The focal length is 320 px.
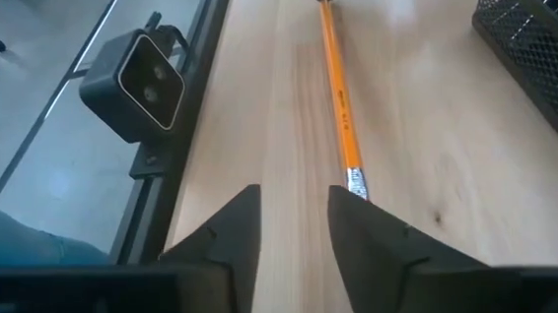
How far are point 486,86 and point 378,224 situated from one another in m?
0.121

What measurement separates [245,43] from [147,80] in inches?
3.57

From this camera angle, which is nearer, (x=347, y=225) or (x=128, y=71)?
(x=347, y=225)

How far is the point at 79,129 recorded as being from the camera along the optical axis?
167.5 centimetres

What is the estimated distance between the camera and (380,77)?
17.8 centimetres

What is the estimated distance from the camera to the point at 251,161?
0.564ft

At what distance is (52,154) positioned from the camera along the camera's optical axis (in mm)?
1619

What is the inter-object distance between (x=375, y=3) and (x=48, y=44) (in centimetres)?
300.1

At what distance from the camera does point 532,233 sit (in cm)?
11.6

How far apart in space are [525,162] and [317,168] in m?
0.085

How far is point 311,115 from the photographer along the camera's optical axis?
0.178 metres

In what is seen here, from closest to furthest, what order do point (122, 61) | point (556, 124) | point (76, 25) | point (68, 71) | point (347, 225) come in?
point (347, 225) → point (556, 124) → point (122, 61) → point (68, 71) → point (76, 25)

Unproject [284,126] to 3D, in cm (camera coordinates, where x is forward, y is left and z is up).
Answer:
(17.9, -0.3, 1.7)

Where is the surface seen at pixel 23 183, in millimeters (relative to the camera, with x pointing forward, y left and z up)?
(1548, 1288, -137)

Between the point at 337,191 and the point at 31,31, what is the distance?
140.36 inches

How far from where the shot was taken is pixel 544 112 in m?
0.138

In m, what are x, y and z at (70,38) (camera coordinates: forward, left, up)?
(2.371, 1.616, 0.912)

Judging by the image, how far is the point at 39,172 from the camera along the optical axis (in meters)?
1.562

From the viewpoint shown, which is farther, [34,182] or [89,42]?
[89,42]

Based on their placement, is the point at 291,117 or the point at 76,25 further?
the point at 76,25

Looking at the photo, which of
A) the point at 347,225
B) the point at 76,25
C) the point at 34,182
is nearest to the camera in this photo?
the point at 347,225

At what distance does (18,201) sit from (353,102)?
1869 millimetres

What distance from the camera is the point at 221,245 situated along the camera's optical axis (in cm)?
6.4
